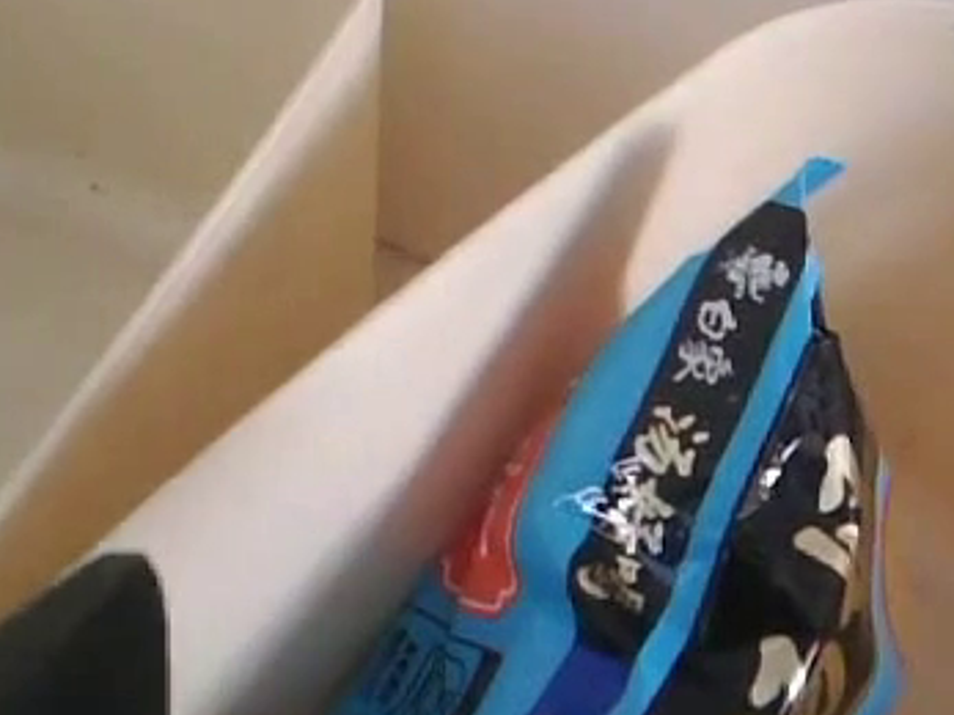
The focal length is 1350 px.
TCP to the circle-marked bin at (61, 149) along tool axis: 25.5 cm
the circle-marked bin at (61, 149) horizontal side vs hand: left
